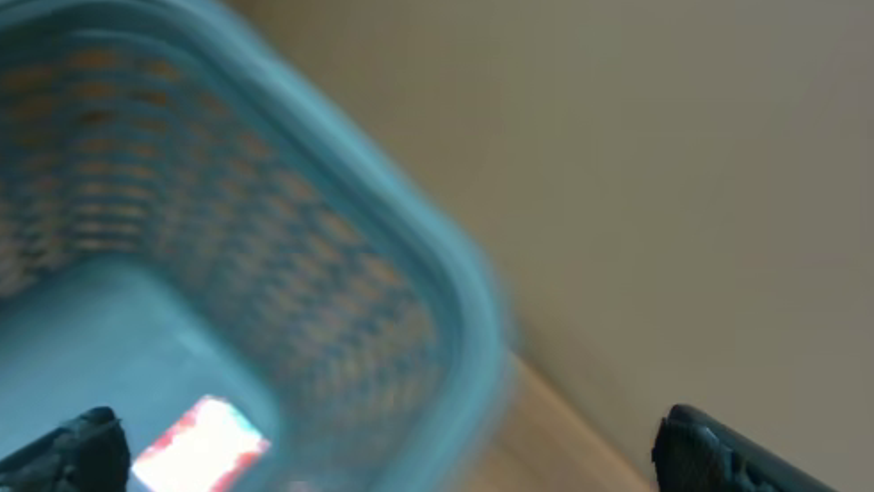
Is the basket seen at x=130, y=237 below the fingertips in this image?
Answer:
No.
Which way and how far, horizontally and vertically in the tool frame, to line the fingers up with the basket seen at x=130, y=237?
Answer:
Go 206 mm to the left and 128 mm down.
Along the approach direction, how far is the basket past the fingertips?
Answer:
Around 328 mm forward.
